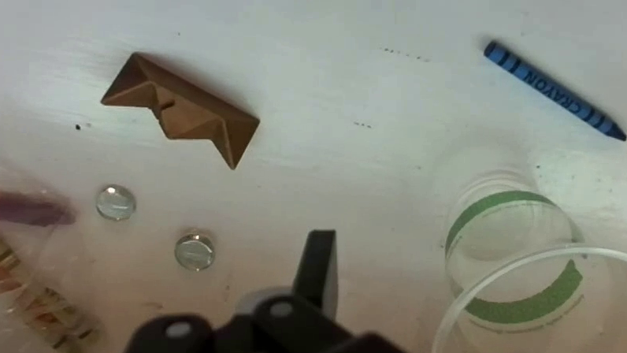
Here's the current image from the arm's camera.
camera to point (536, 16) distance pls 0.25 meters
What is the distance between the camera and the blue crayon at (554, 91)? 0.26 meters
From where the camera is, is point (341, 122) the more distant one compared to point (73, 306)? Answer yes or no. no
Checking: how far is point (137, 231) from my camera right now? 0.31 meters
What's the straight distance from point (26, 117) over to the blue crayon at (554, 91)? 0.25 meters
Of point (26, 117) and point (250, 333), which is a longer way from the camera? point (26, 117)
